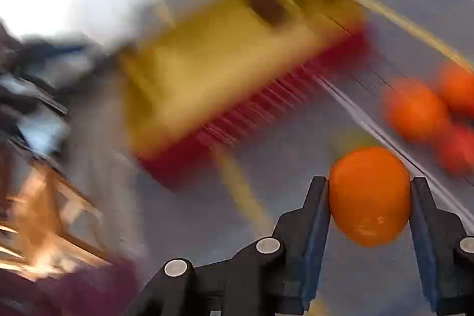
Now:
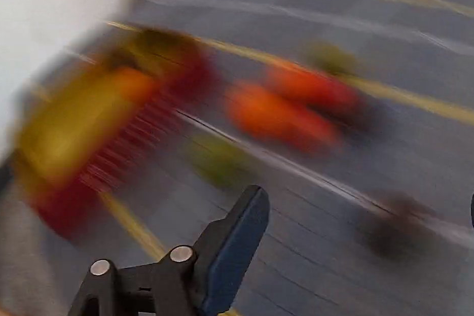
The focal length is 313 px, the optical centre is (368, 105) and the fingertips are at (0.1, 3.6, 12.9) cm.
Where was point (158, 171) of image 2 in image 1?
[285, 141]
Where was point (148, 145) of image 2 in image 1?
[278, 110]
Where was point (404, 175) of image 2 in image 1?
out of view
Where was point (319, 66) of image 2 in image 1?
out of view
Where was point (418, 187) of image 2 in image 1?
out of view
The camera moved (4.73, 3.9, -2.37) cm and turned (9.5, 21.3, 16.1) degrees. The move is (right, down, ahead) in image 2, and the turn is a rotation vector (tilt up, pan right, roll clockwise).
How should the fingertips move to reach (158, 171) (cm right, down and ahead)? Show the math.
In image 1: (285, 141)
Lens distortion: too large to triangulate
Estimated depth ≈ 21.5 cm
Right of the camera ≈ -17.7 cm
Down from the camera ≈ 5.6 cm
From the fingertips = (right, down, depth) − fingertips = (-17.7, 5.6, 21.5) − (0.1, 3.6, 12.9) = (-17.8, 2.0, 8.6) cm
Would closing now pinch that exact spot? no
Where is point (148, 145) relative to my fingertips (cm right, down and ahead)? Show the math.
In image 1: (278, 110)
Lens distortion: too large to triangulate
Estimated depth ≈ 21.8 cm
Right of the camera ≈ -19.0 cm
Down from the camera ≈ 3.5 cm
From the fingertips = (right, down, depth) − fingertips = (-19.0, 3.5, 21.8) − (0.1, 3.6, 12.9) = (-19.1, -0.1, 8.9) cm
Would closing now pinch that exact spot? no
